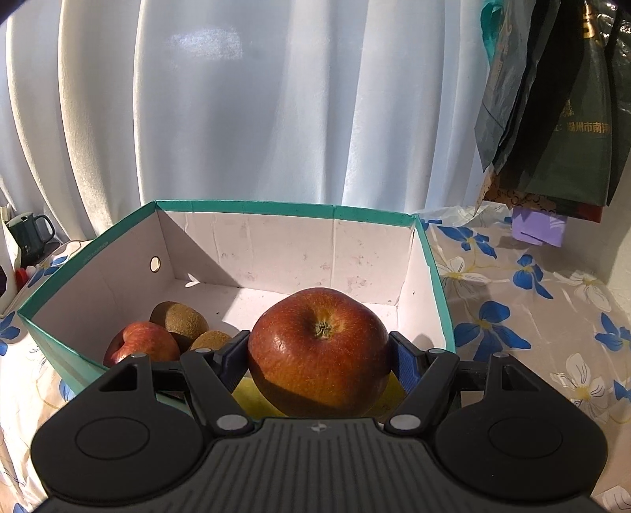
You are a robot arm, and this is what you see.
Which is the more distant of the red apple located at <320, 351> and the teal box located at <276, 207>?
A: the red apple
B: the teal box
-> B: the teal box
checking depth order, pixel <270, 397> or pixel <242, 256> nearer the camera?
A: pixel <270, 397>
B: pixel <242, 256>
-> A: pixel <270, 397>
What's the distance from my viewpoint to pixel <553, 180>?
A: 12.6 cm
B: 3.5 cm
C: 6.7 cm
D: 23.9 cm
-> D: 23.9 cm
Pixel <314, 361> is how far from the camera?
A: 1.2 cm
B: 2.4 cm
C: 10.1 cm
D: 5.0 cm
-> C: 10.1 cm
